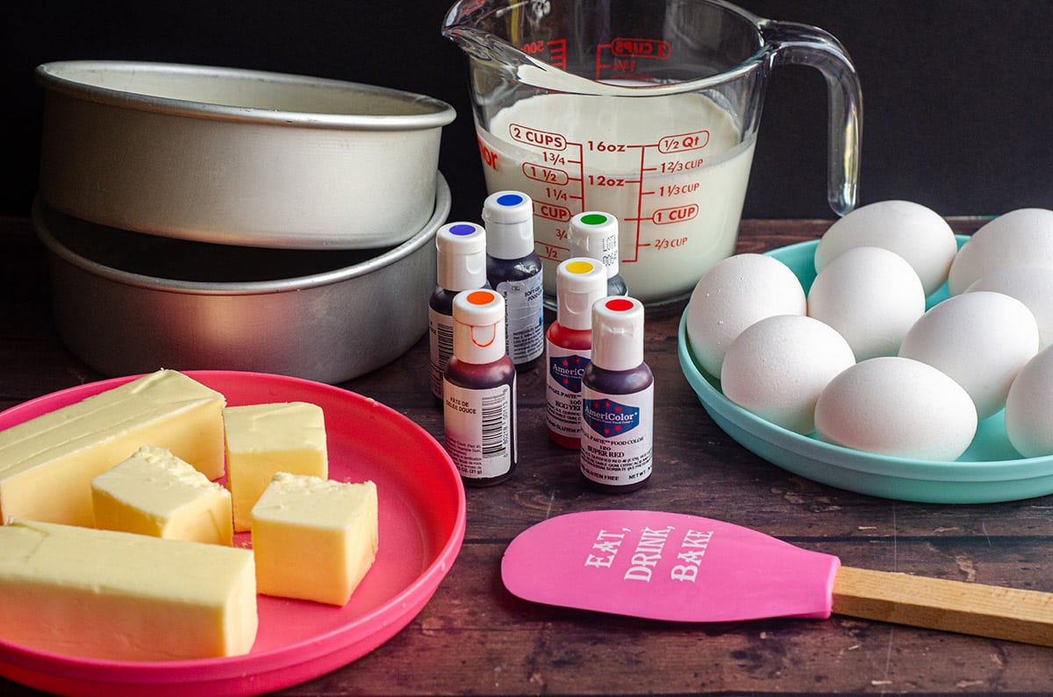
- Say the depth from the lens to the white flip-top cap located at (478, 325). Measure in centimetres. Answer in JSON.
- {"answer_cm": 61.3}
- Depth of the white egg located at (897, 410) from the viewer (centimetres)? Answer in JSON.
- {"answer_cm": 60.8}
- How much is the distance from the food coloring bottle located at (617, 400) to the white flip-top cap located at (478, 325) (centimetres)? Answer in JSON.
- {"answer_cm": 6.0}
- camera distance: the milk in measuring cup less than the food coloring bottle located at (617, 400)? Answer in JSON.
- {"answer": false}
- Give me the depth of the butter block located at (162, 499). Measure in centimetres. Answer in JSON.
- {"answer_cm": 57.5}
